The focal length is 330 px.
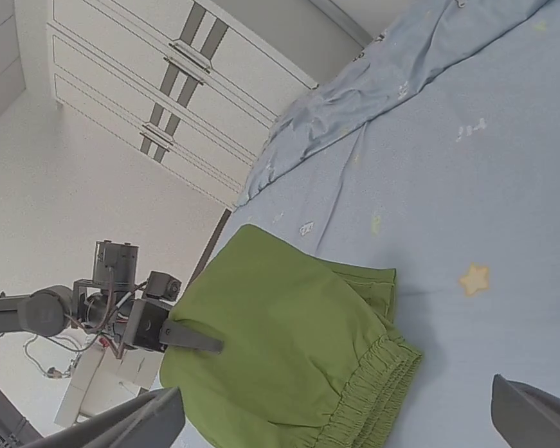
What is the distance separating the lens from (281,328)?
34.6cm

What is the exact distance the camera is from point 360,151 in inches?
27.70

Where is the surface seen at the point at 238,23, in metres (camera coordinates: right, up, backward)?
(-0.193, 0.842, -1.292)

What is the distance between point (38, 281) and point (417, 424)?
3727mm

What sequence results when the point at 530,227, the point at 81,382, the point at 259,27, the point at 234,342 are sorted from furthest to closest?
1. the point at 81,382
2. the point at 259,27
3. the point at 234,342
4. the point at 530,227

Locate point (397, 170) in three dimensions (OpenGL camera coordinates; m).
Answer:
(0.196, 0.090, -0.532)

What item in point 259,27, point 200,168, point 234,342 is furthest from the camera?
point 200,168

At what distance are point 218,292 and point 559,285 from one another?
341mm

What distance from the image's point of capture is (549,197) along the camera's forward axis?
0.852ft

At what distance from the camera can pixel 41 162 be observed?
3.199 m

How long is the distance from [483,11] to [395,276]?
51.9 centimetres

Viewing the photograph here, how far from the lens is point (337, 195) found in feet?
2.231

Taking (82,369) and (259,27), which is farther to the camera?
(82,369)

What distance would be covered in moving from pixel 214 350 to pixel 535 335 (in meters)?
0.308

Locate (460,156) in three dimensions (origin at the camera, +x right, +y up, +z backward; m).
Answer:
(0.245, 0.094, -0.411)

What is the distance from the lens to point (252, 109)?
1710 millimetres

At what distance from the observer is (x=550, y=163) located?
0.898ft

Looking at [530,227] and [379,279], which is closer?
[530,227]

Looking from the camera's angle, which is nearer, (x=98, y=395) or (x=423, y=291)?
(x=423, y=291)

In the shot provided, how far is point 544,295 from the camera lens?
0.221 metres

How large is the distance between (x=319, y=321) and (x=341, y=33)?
1.715 meters

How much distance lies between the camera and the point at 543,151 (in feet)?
0.950

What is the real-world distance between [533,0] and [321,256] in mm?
593
